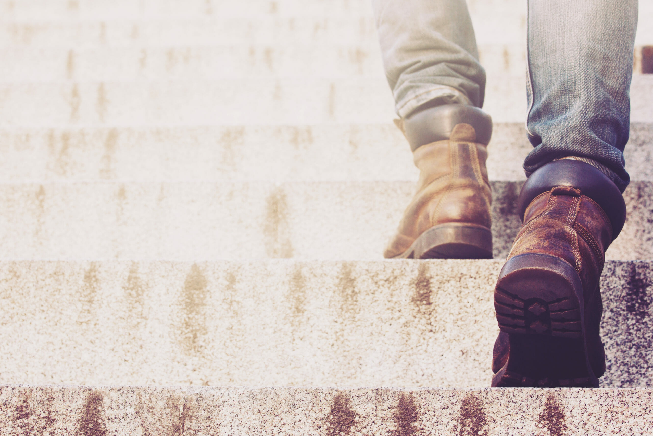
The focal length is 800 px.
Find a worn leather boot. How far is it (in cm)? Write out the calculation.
Position in the image: (556, 279)
Endpoints: (537, 385), (578, 161)
Size in the image = sqrt((578 - 537)^2 + (385 - 161)^2) = 228 px
Physical size ≈ 24.0 cm
Depth = focal length * physical size / size in the image = 800 * 24.0 / 228 = 84.2 cm
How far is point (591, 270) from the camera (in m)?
0.849
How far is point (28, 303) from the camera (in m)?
1.037
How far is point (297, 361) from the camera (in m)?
1.015
